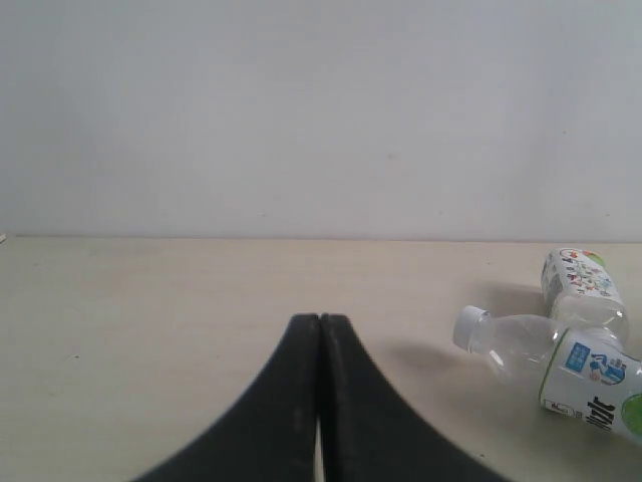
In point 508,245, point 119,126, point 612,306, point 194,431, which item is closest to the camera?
point 194,431

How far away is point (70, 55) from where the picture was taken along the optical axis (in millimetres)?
577

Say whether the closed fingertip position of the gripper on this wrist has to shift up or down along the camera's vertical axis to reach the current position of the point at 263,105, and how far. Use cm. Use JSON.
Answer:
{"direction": "up", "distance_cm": 17.2}

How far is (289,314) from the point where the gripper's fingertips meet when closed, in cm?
41.8

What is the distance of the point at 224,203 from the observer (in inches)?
26.73

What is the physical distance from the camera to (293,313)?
53.2 centimetres

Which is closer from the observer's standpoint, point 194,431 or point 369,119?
point 194,431

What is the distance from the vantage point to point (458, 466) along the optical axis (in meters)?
0.061

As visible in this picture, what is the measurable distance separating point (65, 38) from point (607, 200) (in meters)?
0.728

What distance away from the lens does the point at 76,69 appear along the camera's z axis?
585mm

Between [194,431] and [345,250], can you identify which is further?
[345,250]

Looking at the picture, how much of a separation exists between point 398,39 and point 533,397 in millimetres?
405

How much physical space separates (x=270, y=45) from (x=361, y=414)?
55.9cm

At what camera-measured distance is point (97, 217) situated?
682 millimetres

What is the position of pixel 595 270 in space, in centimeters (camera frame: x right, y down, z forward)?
(27.4, 5.1, 49.5)

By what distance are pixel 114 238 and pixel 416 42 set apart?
1.568 feet

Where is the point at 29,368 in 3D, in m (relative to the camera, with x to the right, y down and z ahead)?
(-0.258, 0.133, 0.445)

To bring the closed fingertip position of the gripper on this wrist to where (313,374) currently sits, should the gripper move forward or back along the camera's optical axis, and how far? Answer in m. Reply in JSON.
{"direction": "back", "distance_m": 0.029}

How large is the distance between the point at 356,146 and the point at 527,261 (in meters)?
0.275

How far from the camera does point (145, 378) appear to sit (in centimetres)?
43.6

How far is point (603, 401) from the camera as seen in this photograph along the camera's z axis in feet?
1.103

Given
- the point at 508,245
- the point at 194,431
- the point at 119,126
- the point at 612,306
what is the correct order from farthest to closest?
1. the point at 508,245
2. the point at 119,126
3. the point at 612,306
4. the point at 194,431

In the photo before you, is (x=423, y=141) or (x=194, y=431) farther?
(x=423, y=141)

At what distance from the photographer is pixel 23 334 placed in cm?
49.0

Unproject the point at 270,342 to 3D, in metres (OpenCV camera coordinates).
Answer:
(-0.048, 0.122, 0.485)

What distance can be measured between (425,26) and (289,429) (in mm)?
580

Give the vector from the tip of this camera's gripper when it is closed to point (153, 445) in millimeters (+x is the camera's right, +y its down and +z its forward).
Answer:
(-124, 136, 250)
